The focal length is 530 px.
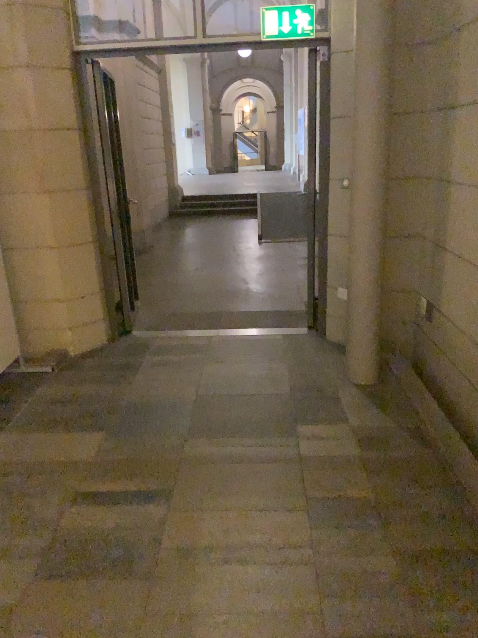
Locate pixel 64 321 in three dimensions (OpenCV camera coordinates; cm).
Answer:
(-131, 7, 400)

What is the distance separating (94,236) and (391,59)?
2.42m

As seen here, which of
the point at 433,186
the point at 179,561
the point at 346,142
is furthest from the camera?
the point at 346,142

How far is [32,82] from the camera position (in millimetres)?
3547

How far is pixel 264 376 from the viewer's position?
141 inches

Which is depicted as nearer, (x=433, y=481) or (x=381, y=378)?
(x=433, y=481)

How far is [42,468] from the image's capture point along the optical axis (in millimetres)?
2621

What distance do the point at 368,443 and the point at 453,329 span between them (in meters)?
0.92

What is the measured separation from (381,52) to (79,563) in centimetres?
284

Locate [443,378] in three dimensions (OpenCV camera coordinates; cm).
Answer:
(127, 41, 329)

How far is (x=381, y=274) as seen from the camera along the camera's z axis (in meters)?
3.88

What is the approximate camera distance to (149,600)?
184cm

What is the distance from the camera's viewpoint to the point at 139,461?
2.66 metres

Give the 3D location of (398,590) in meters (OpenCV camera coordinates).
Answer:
(0.56, 0.96, 1.83)

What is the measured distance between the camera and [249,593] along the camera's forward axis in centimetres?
185

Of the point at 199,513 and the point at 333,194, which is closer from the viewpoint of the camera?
the point at 199,513

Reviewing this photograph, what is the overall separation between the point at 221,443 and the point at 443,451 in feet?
3.63

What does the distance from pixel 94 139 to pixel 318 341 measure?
2274 mm

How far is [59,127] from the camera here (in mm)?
3674

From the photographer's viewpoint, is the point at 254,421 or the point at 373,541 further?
the point at 254,421

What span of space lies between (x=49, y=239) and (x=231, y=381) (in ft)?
5.48

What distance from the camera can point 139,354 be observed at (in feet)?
13.2

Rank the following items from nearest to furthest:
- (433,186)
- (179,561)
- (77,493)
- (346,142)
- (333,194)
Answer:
(179,561), (77,493), (433,186), (346,142), (333,194)
